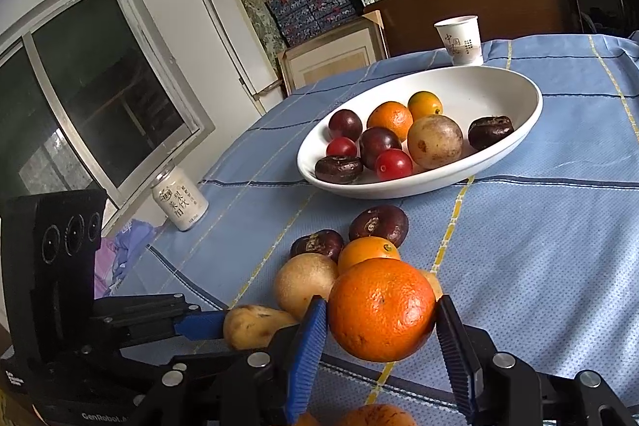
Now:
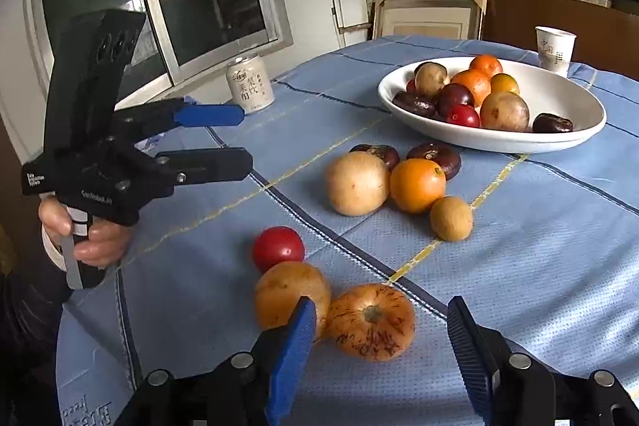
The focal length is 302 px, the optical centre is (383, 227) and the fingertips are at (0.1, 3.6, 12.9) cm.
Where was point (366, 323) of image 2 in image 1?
out of view
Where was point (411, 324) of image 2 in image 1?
out of view
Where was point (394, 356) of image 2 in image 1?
out of view
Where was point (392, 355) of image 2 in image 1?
out of view
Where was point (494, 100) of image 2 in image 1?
[417, 131]
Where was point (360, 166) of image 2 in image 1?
[301, 276]
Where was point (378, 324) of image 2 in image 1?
out of view
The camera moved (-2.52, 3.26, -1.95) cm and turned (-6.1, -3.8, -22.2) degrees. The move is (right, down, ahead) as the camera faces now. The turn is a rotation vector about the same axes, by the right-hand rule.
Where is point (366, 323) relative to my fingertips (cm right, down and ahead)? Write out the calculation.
Match in image 1: out of view, so can't triangulate
Depth by eye ≈ 12.8 cm
Right of the camera = (x - centre x) × depth / focal length = (366 - 383) × 12.8 / 302 = -0.7 cm
Down from the camera = (y - centre y) × depth / focal length = (323 - 227) × 12.8 / 302 = 4.1 cm
Offset = (right, down, depth) - fingertips = (-0.7, 4.1, 12.8) - (0.1, 3.6, 12.9) = (-0.8, 0.5, -0.1) cm
Is that point where the fingertips would close? yes
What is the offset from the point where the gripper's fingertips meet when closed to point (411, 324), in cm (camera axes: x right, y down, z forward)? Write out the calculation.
Match in image 1: out of view, so can't triangulate
Depth by eye ≈ 13.1 cm
Right of the camera ≈ 1.3 cm
Down from the camera ≈ 4.4 cm
Offset = (right, down, depth) - fingertips = (1.3, 4.4, 13.1) - (0.1, 3.6, 12.9) = (1.2, 0.8, 0.2) cm
Is that point where the fingertips would close? yes
